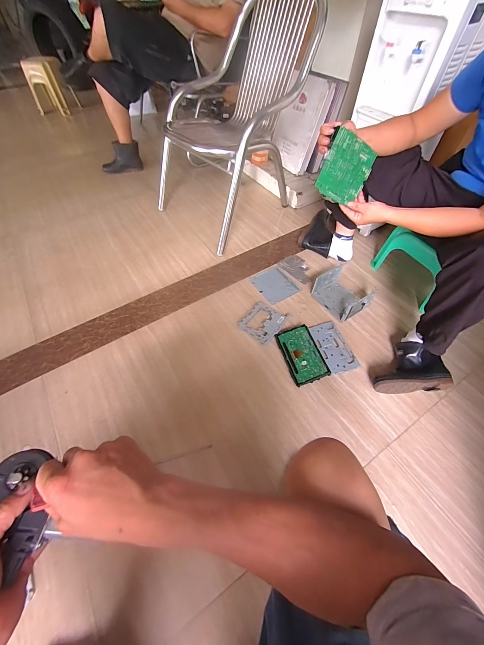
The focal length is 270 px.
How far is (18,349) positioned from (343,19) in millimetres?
1834

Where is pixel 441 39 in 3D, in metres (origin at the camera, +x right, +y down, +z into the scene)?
(0.570, -0.812, 0.760)

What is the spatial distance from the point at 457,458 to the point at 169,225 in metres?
1.472

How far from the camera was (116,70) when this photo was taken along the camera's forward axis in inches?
54.96

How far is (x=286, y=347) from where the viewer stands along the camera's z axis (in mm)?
921

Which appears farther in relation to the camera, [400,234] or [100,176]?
[100,176]

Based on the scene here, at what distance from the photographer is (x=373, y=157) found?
29.48 inches

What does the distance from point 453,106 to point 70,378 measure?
139.3 cm

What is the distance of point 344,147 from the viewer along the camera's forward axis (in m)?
0.713

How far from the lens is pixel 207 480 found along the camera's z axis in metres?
0.690

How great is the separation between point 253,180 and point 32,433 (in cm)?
160.5

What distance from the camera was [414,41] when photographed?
0.819 metres

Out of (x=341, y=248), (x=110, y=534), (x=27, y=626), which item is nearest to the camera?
(x=110, y=534)

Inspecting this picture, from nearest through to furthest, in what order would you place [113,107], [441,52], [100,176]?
[441,52]
[113,107]
[100,176]

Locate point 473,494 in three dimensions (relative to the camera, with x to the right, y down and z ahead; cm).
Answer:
(58.4, 43.3, 66.9)

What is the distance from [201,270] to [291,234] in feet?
1.642

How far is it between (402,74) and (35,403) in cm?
160.7

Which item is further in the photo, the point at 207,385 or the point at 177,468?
the point at 207,385

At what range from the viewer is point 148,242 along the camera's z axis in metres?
1.307

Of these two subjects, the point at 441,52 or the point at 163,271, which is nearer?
the point at 441,52

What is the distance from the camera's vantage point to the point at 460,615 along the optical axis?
183 mm

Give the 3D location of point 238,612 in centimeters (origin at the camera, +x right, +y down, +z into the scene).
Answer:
(-0.7, 59.8, 54.7)

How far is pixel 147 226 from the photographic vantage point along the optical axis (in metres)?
1.401
